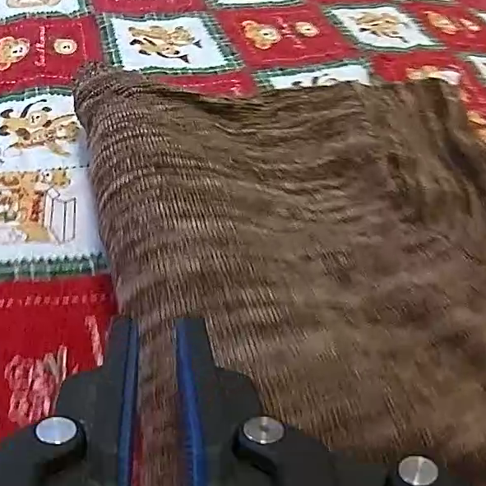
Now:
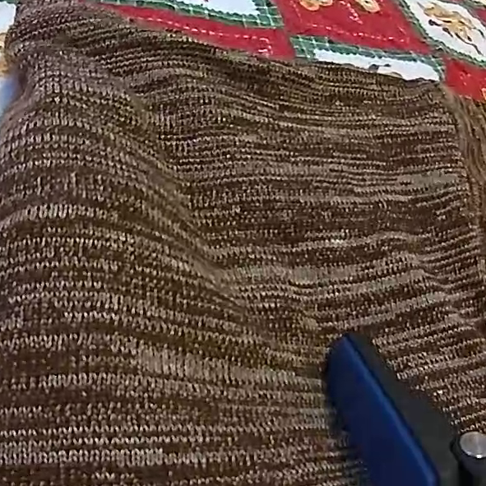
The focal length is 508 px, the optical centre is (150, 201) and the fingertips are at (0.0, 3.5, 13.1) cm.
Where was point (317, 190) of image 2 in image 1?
[271, 166]
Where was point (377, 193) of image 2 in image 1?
[313, 160]
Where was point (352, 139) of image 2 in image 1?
[291, 133]
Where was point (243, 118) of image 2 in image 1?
[220, 134]
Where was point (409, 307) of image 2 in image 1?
[339, 215]
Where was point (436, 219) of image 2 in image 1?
[356, 163]
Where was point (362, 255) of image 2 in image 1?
[303, 192]
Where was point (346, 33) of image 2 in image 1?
[293, 59]
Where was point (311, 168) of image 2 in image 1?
[265, 154]
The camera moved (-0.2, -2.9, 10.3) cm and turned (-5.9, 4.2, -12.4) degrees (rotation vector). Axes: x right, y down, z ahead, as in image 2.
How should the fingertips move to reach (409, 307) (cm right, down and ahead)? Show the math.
In image 1: (339, 215)
Lens distortion: too large to triangulate
Estimated depth ≈ 11.9 cm
Right of the camera ≈ 6.8 cm
Down from the camera ≈ 2.8 cm
From the fingertips = (right, down, depth) - fingertips = (6.8, 2.8, 11.9) - (0.0, 3.5, 13.1) = (6.8, -0.7, -1.2) cm
Between the fingers? no
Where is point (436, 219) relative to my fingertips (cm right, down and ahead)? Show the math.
In image 1: (356, 163)
Lens distortion: too large to triangulate
Estimated depth ≈ 13.4 cm
Right of the camera ≈ 8.5 cm
Down from the camera ≈ 0.5 cm
From the fingertips = (right, down, depth) - fingertips = (8.5, 0.5, 13.4) - (0.0, 3.5, 13.1) = (8.5, -3.0, 0.3) cm
Between the fingers? no
